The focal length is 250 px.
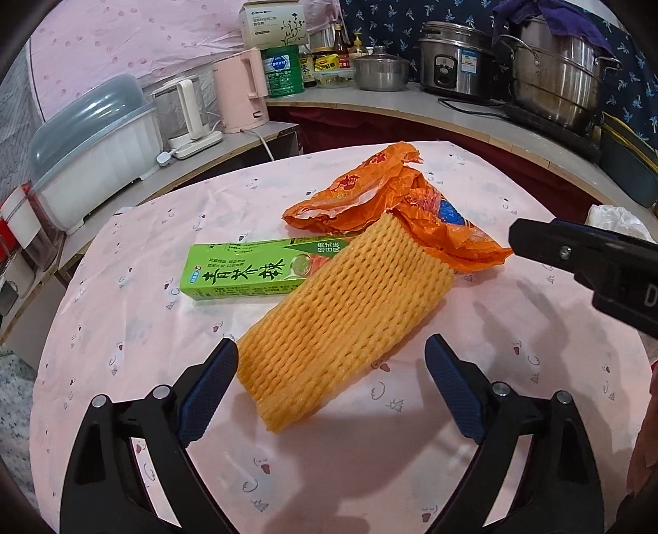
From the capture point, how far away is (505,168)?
354 millimetres

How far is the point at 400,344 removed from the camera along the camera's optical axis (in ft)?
0.47

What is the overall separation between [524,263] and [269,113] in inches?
31.95

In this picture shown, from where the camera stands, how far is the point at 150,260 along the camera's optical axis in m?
0.23

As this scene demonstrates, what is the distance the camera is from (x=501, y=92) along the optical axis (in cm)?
62.1

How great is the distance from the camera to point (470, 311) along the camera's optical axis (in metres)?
0.15

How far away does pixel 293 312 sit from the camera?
0.14 metres

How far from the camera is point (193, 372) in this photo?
0.08 meters

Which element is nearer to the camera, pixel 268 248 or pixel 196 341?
pixel 196 341

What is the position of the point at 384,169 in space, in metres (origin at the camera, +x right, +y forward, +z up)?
(0.043, 0.183, 0.076)

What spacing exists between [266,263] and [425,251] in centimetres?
11.1

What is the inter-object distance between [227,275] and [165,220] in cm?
19.8

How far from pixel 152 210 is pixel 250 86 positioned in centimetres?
46.5

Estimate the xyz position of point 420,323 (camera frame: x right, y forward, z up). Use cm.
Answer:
(5.8, 15.2, -3.7)

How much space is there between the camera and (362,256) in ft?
0.48

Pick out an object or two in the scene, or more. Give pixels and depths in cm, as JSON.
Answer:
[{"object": "counter", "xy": [411, 107], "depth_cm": 44.9}]

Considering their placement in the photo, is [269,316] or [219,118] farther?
[219,118]

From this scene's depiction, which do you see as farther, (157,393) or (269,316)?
(269,316)
